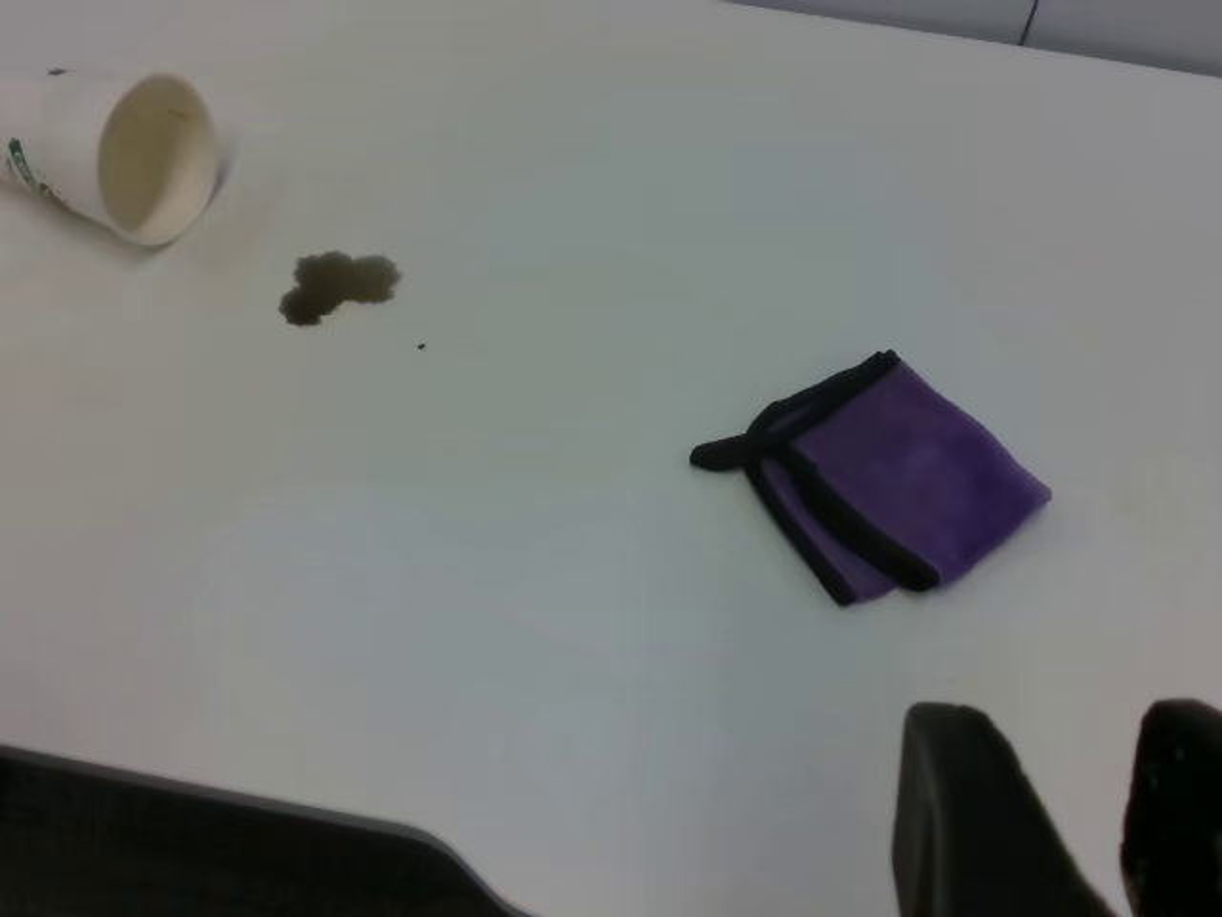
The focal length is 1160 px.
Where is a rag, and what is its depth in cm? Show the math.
Position in the image: (898, 470)
Opposite edges: (788, 398), (967, 570)
Apparent size = √((967 - 788)² + (570 - 398)²) = 248 px
True size ≈ 11.8 cm
Distance from the camera = focal length × true size / apparent size = 1160 × 11.8 / 248 = 55.2 cm
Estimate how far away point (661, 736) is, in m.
0.487
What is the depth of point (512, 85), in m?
0.711
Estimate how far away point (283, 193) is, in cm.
65.7
